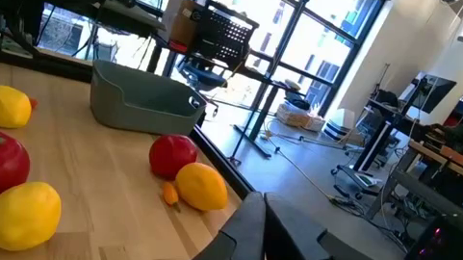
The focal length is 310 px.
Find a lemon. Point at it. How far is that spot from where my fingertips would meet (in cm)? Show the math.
Where the fingertips would meet: at (268, 205), depth ≈ 10.9 cm
Lemon: at (26, 207), depth ≈ 24.4 cm
Forward = object depth - fingertip depth = 24.4 - 10.9 = 13.5 cm
Right of the fingertips ≈ -17.8 cm
Down from the fingertips ≈ 2.5 cm
Total distance = √(forward² + right² + down²) = √(13.5² + (-17.8)² + 2.5²) = 22.5 cm
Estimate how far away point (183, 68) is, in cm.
362.0
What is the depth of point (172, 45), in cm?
240.5
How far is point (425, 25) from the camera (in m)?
5.142
